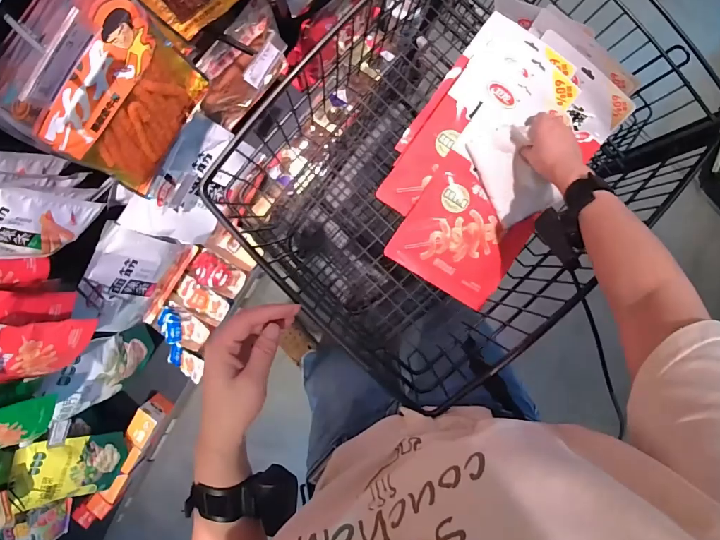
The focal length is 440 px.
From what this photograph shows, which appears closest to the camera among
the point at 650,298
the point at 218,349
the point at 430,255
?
the point at 650,298

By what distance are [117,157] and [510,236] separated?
52.1 centimetres

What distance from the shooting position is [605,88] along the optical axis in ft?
1.629

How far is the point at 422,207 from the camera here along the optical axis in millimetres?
580

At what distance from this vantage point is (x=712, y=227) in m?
1.288

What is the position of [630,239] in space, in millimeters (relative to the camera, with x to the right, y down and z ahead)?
(228, -19, 316)

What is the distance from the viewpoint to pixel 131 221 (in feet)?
2.085

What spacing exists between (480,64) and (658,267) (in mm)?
378

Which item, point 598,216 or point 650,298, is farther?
point 598,216

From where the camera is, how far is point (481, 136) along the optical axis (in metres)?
0.543

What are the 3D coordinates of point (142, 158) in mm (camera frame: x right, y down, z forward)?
(-263, -124, 460)

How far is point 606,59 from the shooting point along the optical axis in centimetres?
46.6

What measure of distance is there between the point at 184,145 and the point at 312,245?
1.983ft

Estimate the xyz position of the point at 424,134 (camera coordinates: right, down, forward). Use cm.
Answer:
(8.7, -18.3, 56.2)

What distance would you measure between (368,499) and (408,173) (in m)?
0.427

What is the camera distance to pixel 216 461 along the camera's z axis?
31.9cm

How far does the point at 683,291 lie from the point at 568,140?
0.264 metres

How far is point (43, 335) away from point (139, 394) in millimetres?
820

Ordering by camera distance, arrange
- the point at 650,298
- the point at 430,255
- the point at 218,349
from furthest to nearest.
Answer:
the point at 430,255
the point at 218,349
the point at 650,298

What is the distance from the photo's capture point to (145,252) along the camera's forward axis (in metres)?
0.737

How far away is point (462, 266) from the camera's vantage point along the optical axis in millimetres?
599
